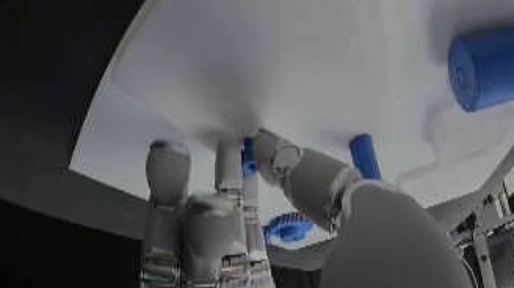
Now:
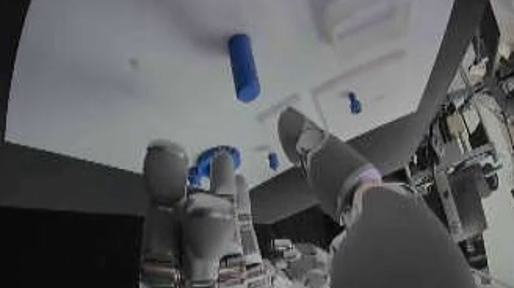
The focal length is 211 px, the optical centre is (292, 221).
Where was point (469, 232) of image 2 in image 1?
out of view
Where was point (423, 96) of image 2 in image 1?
[489, 179]
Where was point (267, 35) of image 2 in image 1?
[382, 130]
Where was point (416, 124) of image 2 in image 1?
[473, 200]
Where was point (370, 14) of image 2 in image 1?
[470, 122]
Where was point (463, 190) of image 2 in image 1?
[500, 254]
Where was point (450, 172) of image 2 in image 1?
[489, 235]
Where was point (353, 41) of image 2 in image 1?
[448, 141]
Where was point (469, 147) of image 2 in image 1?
[508, 211]
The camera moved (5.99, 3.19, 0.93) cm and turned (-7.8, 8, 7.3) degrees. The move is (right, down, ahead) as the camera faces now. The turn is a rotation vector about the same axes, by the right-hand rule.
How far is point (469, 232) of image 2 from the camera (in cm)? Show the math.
In image 1: out of view, so can't triangulate
Depth by eye ≈ 102.1 cm
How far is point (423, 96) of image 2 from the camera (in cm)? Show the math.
In image 1: (489, 179)
Lens distortion: too large to triangulate
Depth by eye ≈ 28.5 cm
